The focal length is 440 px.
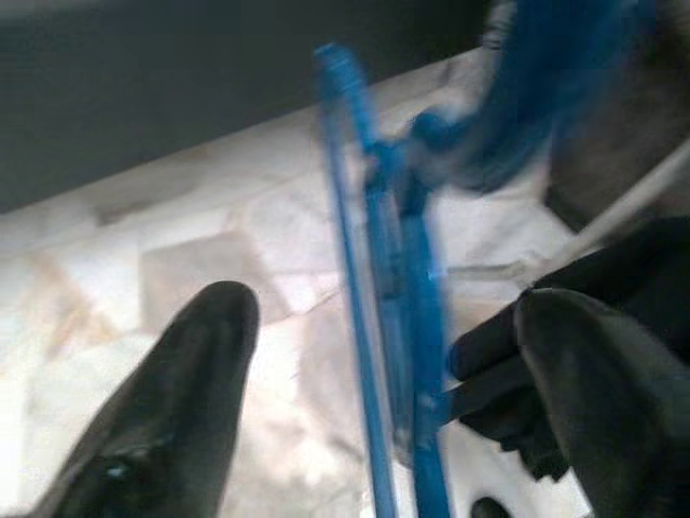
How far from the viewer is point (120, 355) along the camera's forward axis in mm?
867

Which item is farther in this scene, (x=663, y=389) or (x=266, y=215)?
(x=266, y=215)

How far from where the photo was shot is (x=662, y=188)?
0.433 meters

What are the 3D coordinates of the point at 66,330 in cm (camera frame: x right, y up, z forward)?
(-57.4, -14.5, 88.3)

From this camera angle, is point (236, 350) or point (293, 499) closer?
point (236, 350)

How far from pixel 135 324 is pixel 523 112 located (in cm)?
96.4

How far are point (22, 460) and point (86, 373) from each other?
16.6 centimetres

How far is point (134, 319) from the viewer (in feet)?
2.967

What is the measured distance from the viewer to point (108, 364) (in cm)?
85.7

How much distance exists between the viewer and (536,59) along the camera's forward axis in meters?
0.066

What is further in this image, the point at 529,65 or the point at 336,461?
the point at 336,461

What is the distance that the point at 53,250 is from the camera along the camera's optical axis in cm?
97.0

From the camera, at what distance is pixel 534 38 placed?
0.064 metres

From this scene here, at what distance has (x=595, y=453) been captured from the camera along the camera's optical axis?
73 millimetres

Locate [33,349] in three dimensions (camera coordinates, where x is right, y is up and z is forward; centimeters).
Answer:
(-62.4, -17.8, 86.2)

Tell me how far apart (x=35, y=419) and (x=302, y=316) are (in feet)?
1.722

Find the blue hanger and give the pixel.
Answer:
(394, 313)
